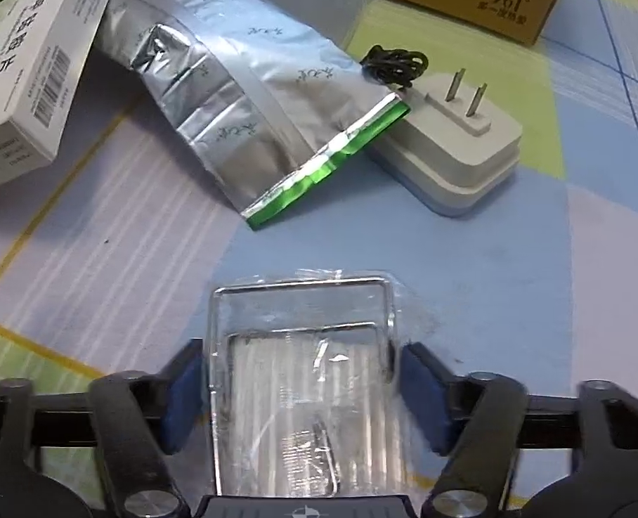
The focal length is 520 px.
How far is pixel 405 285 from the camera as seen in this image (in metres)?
0.212

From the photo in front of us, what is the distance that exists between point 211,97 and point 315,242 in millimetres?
73

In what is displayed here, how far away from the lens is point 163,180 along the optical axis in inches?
8.61

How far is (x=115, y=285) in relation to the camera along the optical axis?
18.8 centimetres

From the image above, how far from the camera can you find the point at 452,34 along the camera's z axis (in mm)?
337

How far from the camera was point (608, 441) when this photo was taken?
0.069m

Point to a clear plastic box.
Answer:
(300, 325)

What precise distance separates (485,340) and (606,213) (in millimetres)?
121

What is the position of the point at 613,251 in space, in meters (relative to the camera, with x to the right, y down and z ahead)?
(0.153, -0.002, 0.245)

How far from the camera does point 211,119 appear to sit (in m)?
0.205

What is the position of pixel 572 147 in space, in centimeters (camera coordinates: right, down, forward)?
(15.4, -6.6, 28.9)

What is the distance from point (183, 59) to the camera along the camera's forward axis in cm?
20.3

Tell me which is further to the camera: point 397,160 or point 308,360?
point 397,160

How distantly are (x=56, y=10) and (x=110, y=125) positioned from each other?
0.066 m

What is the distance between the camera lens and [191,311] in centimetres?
18.7

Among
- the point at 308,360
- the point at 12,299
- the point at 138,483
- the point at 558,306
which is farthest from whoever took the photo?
the point at 558,306

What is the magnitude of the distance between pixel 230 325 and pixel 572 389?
149mm

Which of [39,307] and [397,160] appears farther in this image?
[397,160]
